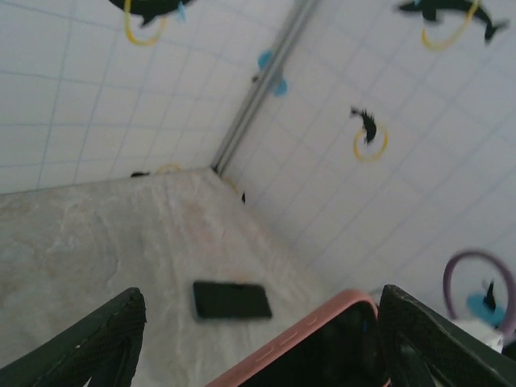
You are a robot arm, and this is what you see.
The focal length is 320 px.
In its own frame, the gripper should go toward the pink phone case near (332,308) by 3.7 cm to the right and 5.2 cm down.
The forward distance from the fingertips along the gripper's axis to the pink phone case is 4.7 cm.
